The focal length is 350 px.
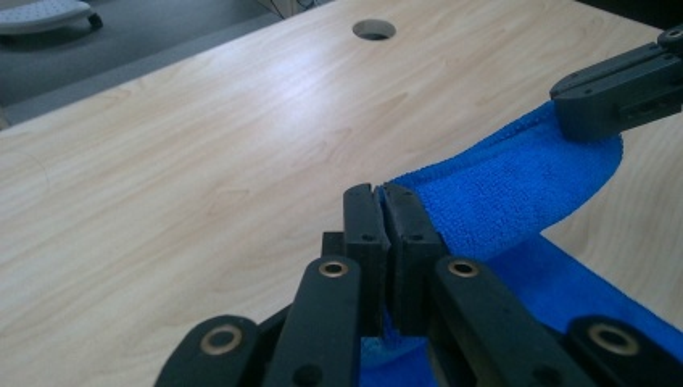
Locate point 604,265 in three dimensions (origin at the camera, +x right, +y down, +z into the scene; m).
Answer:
(0.165, 0.045, 0.218)

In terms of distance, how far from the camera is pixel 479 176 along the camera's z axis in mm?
128

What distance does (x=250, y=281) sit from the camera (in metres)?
0.208

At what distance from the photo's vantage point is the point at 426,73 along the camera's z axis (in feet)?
1.126

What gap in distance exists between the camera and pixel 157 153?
0.890 ft

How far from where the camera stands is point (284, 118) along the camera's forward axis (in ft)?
0.981

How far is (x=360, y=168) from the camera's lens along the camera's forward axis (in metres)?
0.265

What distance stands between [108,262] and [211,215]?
66 mm

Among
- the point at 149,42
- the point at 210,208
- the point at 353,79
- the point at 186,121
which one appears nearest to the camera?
the point at 210,208

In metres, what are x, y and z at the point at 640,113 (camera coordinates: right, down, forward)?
(0.117, -0.031, 0.136)

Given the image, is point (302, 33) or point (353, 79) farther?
point (302, 33)

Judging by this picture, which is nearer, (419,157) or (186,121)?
(419,157)

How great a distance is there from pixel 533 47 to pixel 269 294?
1.229 feet

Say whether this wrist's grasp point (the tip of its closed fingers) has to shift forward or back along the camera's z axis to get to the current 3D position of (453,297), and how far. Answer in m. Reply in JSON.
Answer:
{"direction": "back", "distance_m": 0.053}

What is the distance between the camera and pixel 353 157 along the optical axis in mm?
272

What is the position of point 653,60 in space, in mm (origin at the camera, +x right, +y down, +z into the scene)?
(120, -51, 134)

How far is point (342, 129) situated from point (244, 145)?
0.080 metres

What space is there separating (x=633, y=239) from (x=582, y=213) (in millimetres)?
33

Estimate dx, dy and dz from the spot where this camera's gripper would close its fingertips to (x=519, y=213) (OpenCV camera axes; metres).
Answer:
(0.055, 0.000, 0.014)

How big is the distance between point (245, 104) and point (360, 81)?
109mm

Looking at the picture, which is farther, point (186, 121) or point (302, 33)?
point (302, 33)

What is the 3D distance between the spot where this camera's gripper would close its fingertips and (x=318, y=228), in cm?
12.1

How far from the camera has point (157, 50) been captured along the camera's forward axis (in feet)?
4.581

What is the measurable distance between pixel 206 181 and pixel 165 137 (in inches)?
2.50

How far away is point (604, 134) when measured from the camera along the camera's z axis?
0.144 metres

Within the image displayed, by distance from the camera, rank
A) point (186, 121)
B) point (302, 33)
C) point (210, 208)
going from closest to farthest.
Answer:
point (210, 208) → point (186, 121) → point (302, 33)

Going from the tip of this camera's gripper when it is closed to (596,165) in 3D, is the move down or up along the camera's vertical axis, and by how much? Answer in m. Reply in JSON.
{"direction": "up", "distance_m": 0.020}
